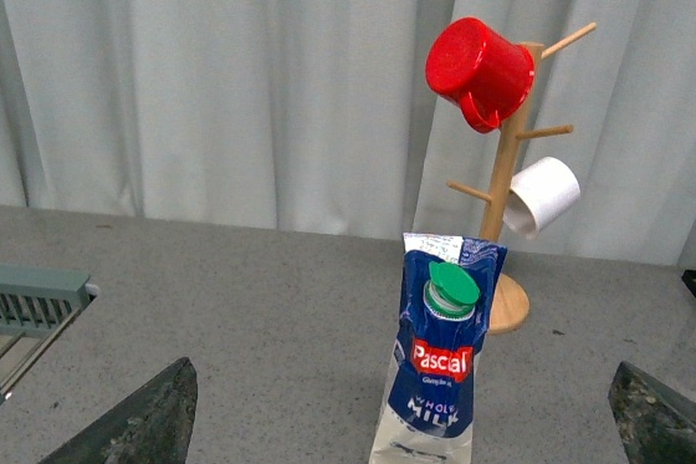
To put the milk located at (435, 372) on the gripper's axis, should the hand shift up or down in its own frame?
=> Down.
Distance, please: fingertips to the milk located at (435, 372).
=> 18.6 cm.
